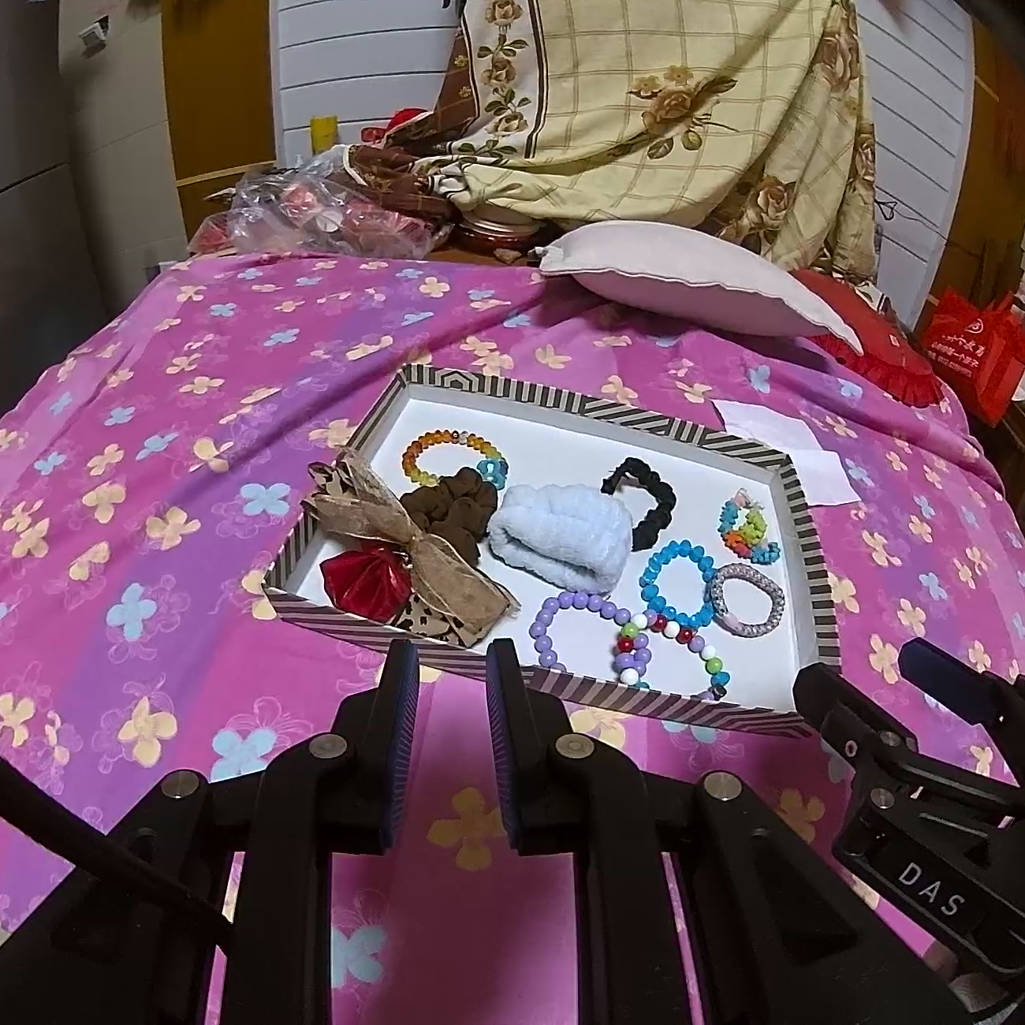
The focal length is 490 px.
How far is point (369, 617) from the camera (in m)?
0.249
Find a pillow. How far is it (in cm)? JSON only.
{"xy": [661, 268], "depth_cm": 43.2}
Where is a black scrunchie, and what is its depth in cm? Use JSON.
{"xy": [644, 535], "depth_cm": 30.2}
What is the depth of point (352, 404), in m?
0.400
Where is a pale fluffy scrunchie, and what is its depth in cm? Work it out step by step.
Pixel: (557, 531)
Endpoints: (500, 504), (627, 560)
Size in pixels = √((627 - 500)² + (560 - 504)²) = 139 px
Physical size ≈ 8.1 cm
Depth = focal length × physical size / size in pixels = 490 × 8.1 / 139 = 28.6 cm
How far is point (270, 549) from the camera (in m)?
0.303
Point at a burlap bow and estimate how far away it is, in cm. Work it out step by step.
Pixel: (364, 510)
Endpoints: (342, 492), (490, 628)
Size in pixels = √((490 - 342)² + (628 - 492)²) = 201 px
Physical size ≈ 10.5 cm
Depth = focal length × physical size / size in pixels = 490 × 10.5 / 201 = 25.6 cm
